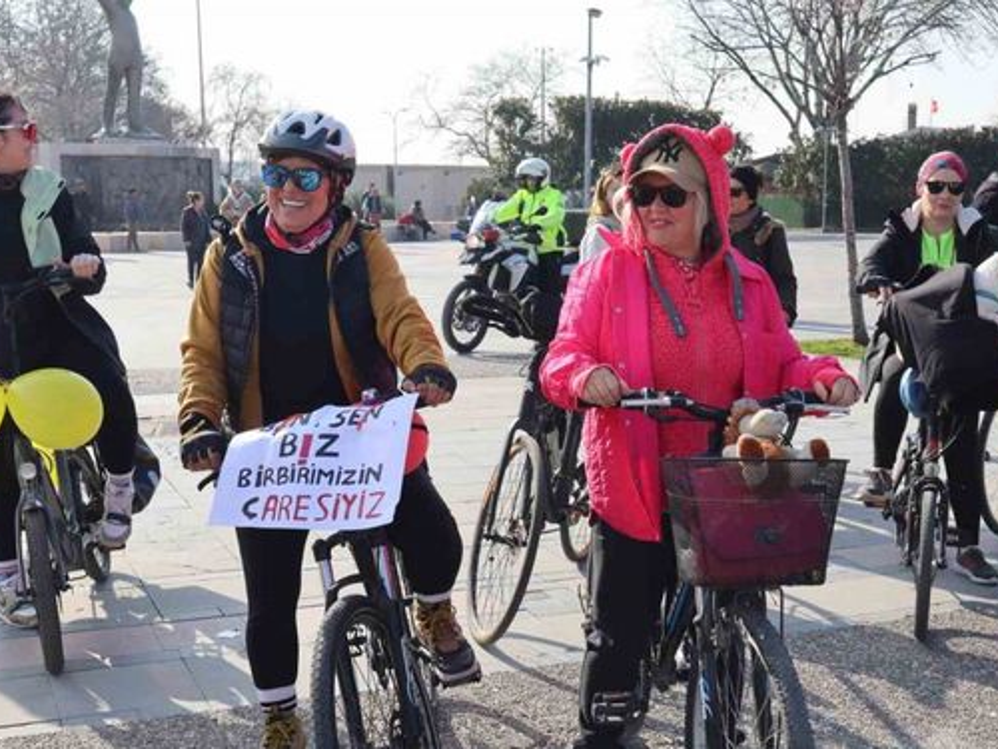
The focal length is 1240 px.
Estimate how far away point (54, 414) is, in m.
4.36
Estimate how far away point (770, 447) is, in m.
2.80
